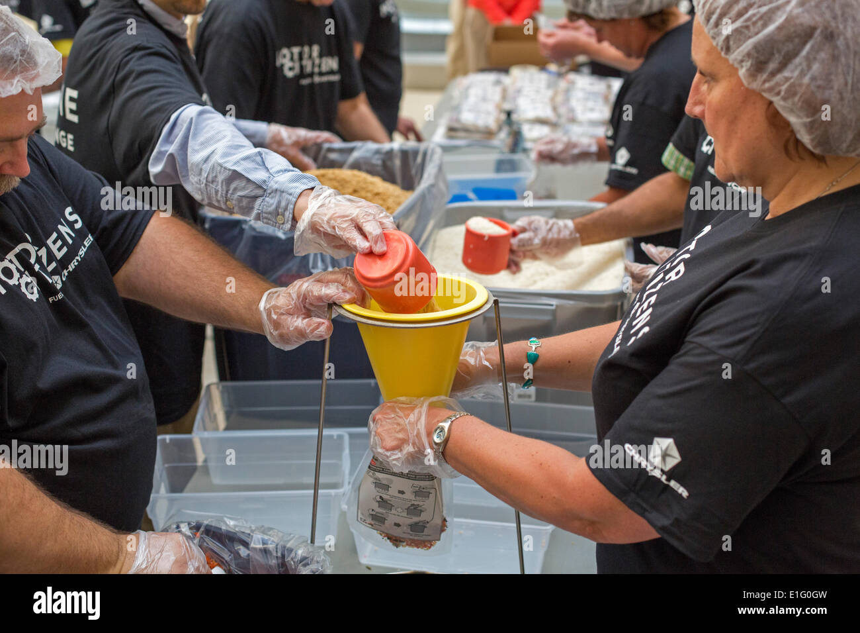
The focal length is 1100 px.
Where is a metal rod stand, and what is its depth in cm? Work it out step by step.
Location: (508, 413)
Endpoints: (495, 300), (524, 571)
Apparent size = sqrt((524 - 495)**2 + (571 - 300)**2) = 273 px
Actual size ~ 37.5 cm
Depth = focal length * actual size / apparent size = 1100 * 37.5 / 273 = 151.1 cm
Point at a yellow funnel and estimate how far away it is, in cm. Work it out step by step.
Location: (421, 338)
Endpoints: (374, 371), (486, 292)
Apparent size = sqrt((486 - 374)**2 + (371 - 292)**2) = 137 px
Actual size ~ 18.8 cm
Depth = focal length * actual size / apparent size = 1100 * 18.8 / 137 = 150.9 cm
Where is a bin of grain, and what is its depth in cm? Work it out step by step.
Location: (538, 280)
Endpoints: (419, 243), (627, 300)
Apparent size = sqrt((627 - 419)**2 + (300 - 243)**2) = 216 px
Actual size ~ 45.3 cm
Depth = focal length * actual size / apparent size = 1100 * 45.3 / 216 = 230.7 cm
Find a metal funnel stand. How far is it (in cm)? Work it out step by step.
Location: (419, 326)
Endpoints: (313, 543), (489, 294)
Apparent size = sqrt((489 - 313)**2 + (543 - 294)**2) = 305 px
Actual size ~ 41.2 cm
Depth = focal length * actual size / apparent size = 1100 * 41.2 / 305 = 148.6 cm
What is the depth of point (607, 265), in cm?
243.0
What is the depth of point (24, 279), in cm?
152.6
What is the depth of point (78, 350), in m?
1.584
